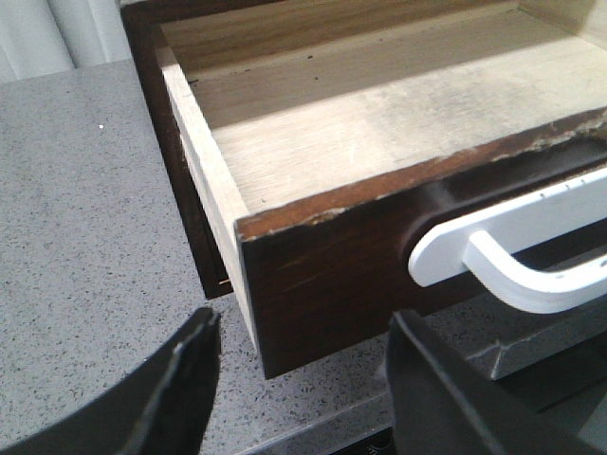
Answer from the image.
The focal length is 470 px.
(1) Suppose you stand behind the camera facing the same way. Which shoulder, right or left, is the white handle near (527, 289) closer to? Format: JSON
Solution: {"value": "right"}
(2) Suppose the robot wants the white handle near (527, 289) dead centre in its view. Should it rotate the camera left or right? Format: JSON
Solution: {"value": "right"}
